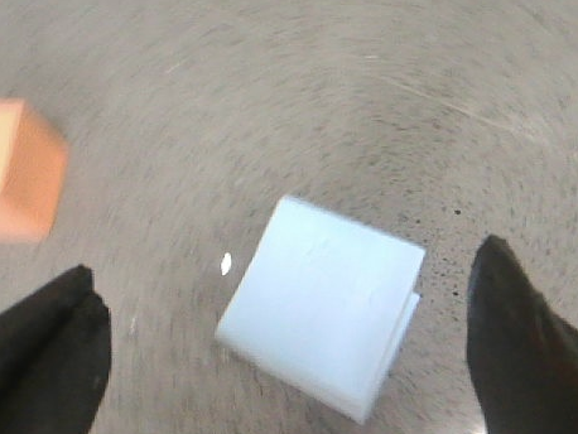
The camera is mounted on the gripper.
What distance separates the spot at pixel (433,93) from the camera? 382 mm
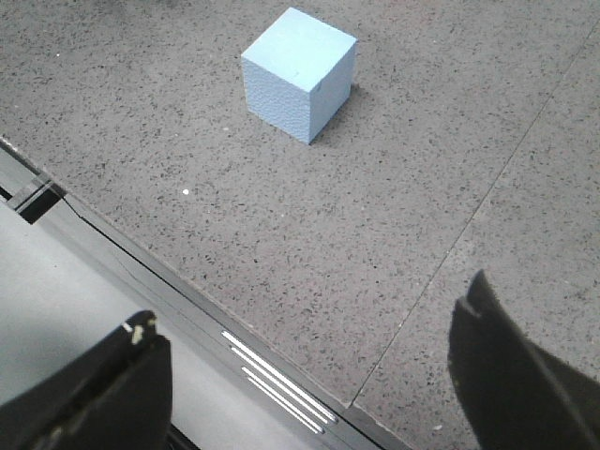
What distance separates the spot at pixel (485,401) from the camera? 96 mm
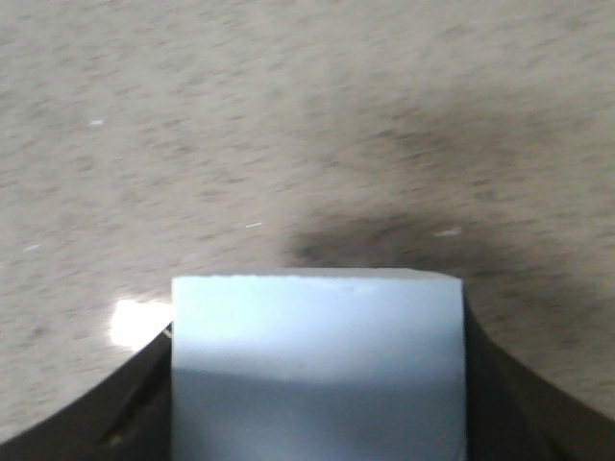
What distance separates the spot at pixel (17,49) from the camera? 214 mm
